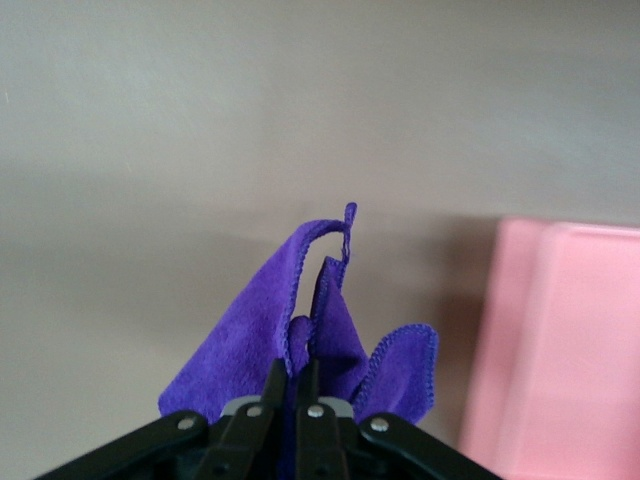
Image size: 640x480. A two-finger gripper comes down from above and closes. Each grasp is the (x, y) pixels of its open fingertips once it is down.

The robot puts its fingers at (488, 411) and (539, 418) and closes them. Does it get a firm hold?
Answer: No

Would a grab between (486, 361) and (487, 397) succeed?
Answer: No

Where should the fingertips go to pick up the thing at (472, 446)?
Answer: [[467, 377], [506, 382]]

